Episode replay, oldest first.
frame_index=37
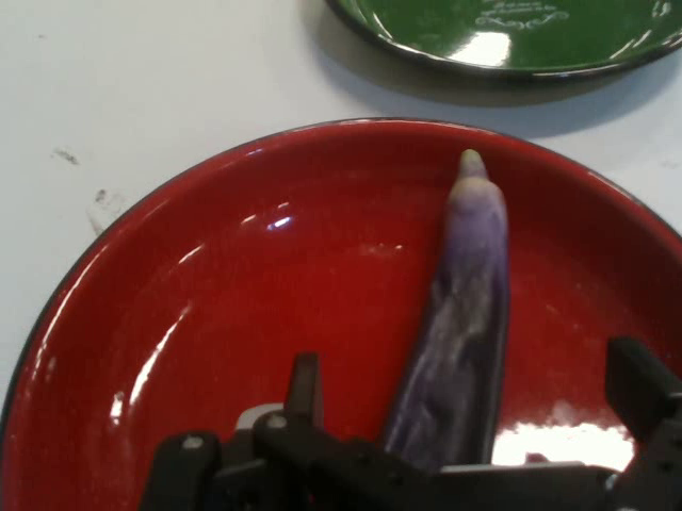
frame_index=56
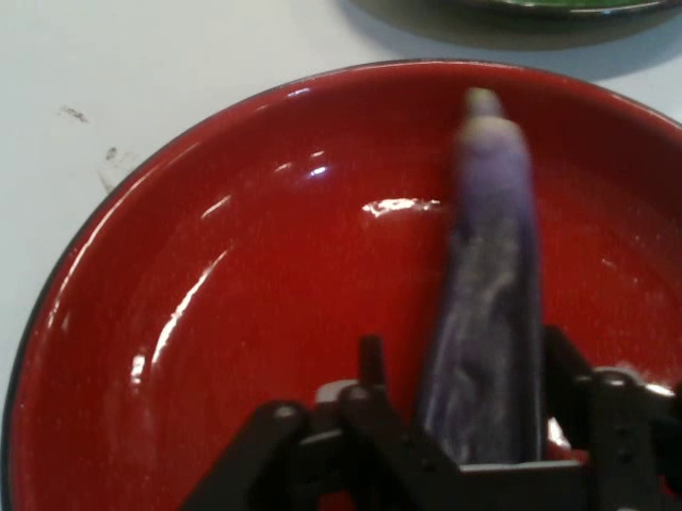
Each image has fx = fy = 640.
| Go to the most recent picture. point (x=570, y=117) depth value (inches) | 9.5 |
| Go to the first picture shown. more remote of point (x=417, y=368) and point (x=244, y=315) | point (x=244, y=315) |
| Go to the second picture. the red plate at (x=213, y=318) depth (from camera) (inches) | 8.9 |
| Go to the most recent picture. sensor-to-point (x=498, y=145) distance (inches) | 9.0 |
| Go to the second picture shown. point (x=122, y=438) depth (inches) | 7.9 |
